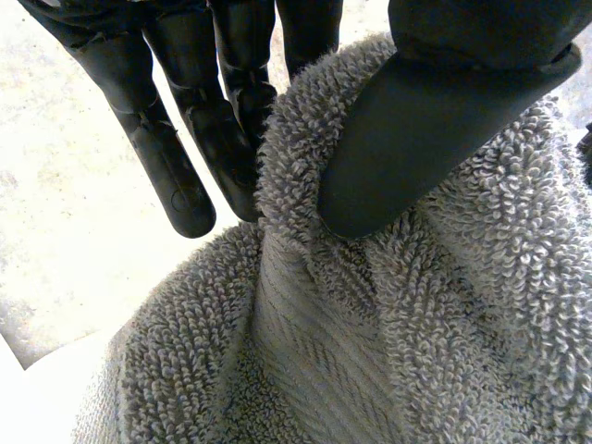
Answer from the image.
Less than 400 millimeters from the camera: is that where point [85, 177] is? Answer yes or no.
No
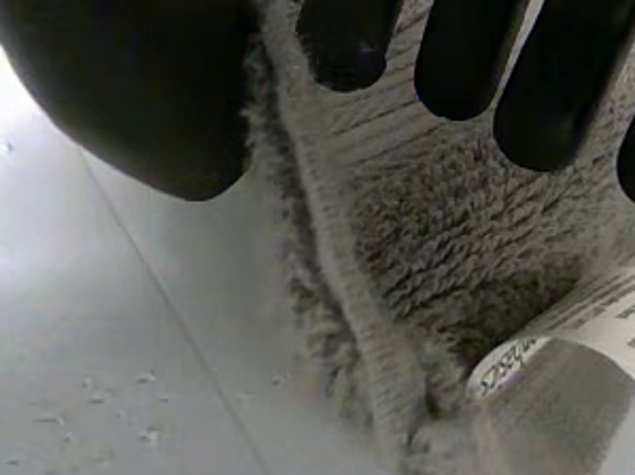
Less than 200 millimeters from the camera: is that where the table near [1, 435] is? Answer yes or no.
Yes
